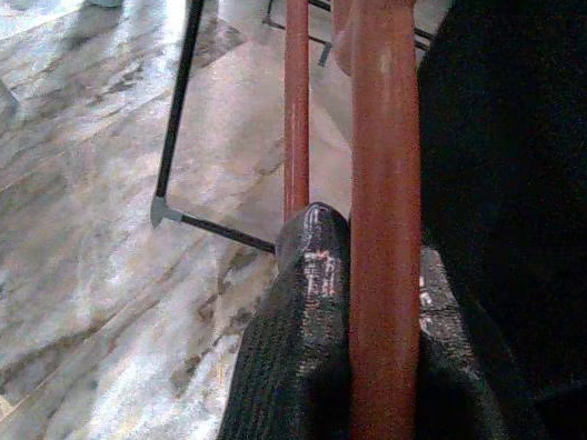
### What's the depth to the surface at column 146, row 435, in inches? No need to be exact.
~26 inches

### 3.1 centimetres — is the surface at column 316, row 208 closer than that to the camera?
no

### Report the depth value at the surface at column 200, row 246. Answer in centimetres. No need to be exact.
~82 centimetres

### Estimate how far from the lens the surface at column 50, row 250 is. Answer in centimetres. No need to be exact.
~75 centimetres

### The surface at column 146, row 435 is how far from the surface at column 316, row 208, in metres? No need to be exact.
~0.68 metres

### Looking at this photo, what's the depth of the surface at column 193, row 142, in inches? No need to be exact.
~37 inches

